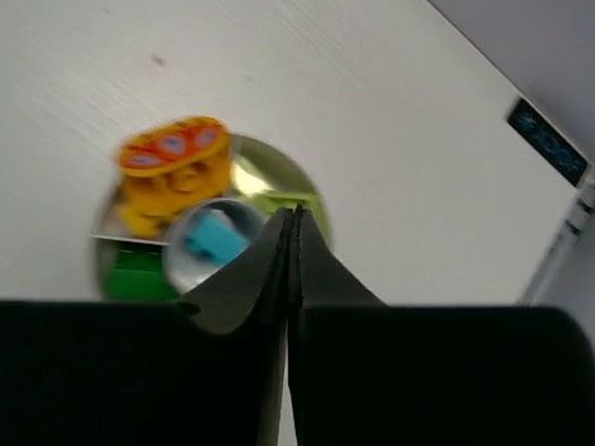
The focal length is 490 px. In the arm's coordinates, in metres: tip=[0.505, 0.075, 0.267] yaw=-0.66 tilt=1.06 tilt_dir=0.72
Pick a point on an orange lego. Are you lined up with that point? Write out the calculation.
Orange lego: at (176, 165)
Going straight down, the gripper lands at: (220, 226)
Error right in the image ≈ -0.030 m
Error up in the image ≈ 0.032 m
Image right, in the arm's axes = (cos(yaw), sin(yaw)) = (cos(-0.66), sin(-0.66)) = (0.790, -0.613)
Image up, in the arm's axes = (-sin(yaw), cos(yaw)) = (0.613, 0.790)
Move = error right × image right + error up × image up = -0.030 × (0.790, -0.613) + 0.032 × (0.613, 0.790) = (-0.004, 0.044) m
New position = tip + move = (0.505, 0.075) + (-0.004, 0.044) = (0.501, 0.119) m
Distance to move = √((-0.004)² + 0.044²) = 0.044 m
Lined up (within 0.02 m)? 0.044 ≥ 0.02, so no
